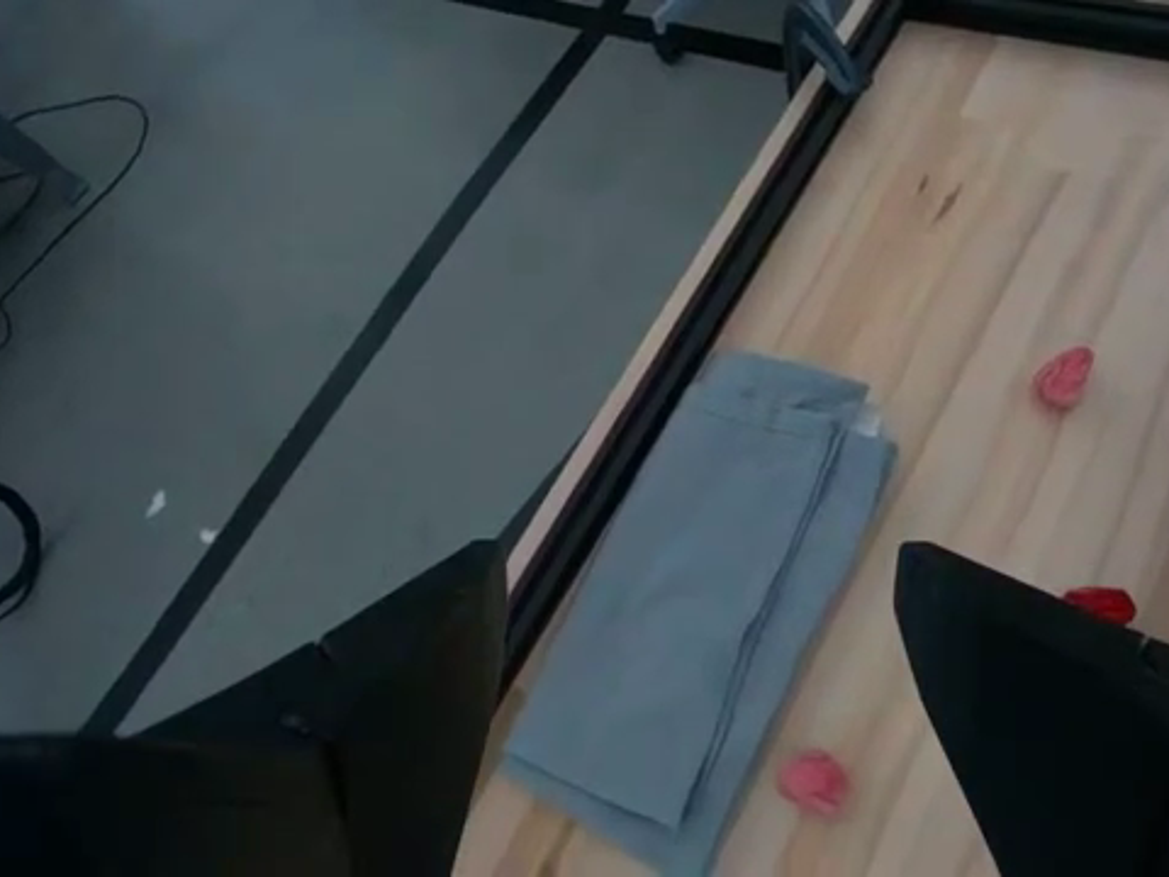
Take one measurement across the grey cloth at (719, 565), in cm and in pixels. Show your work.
True size ≈ 25.2 cm
Endpoints: (596, 831), (812, 367)
Size in the image = √((812 - 596)² + (831 - 367)²) = 512 px
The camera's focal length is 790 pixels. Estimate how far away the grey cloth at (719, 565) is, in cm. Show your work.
Depth = focal length × true size / size in the image = 790 × 25.2 / 512 = 38.9 cm
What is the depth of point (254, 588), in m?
1.50
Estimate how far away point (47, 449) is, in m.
1.80
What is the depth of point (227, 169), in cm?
205.3
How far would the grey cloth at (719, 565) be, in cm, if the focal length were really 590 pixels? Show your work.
Depth = focal length × true size / size in the image = 590 × 25.2 / 512 = 29.0 cm
